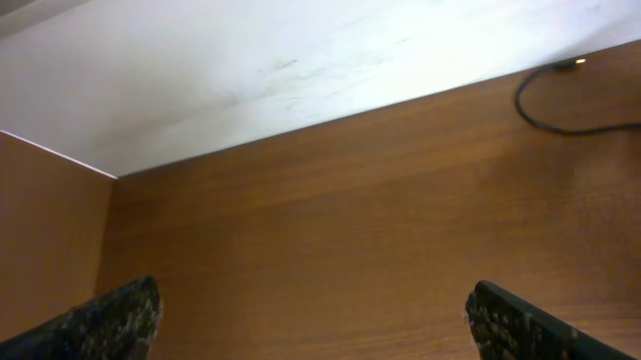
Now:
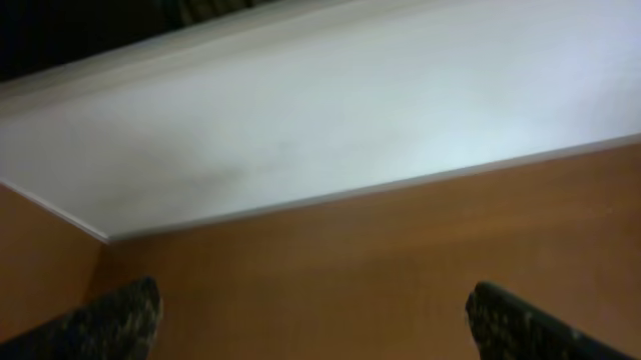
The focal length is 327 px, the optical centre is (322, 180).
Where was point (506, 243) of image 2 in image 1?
[534, 161]
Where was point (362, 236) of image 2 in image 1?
[375, 161]
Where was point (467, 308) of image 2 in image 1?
on the gripper
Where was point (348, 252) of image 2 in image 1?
[360, 179]
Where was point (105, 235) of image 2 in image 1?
[114, 175]
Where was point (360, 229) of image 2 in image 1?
[372, 154]
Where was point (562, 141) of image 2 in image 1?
[614, 35]
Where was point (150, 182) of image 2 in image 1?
[144, 118]
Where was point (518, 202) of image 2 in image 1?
[551, 114]
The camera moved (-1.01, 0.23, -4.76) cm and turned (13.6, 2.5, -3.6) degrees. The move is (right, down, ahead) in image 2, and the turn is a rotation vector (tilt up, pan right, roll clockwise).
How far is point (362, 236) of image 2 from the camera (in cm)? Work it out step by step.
In image 1: (375, 161)
Lens distortion: small
With the camera's turn undone = (375, 161) rotated by (-13.6, -2.5, 3.6) degrees = (360, 242)
Disparity in y = 242 - 236 = 6 px, too small to triangulate
Depth by eye: about 63.8 cm
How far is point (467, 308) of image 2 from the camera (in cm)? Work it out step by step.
In image 1: it moves with the camera, so can't triangulate
Depth by eye: about 10.2 cm
